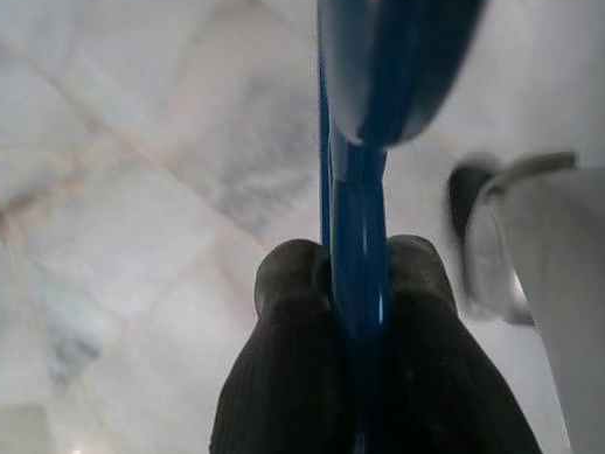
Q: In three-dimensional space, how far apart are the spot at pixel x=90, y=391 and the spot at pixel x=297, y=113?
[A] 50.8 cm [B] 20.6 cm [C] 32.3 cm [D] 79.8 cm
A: A
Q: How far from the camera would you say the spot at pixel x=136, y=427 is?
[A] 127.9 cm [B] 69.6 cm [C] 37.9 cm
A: B
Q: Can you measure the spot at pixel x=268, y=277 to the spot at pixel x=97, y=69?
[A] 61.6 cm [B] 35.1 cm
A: A
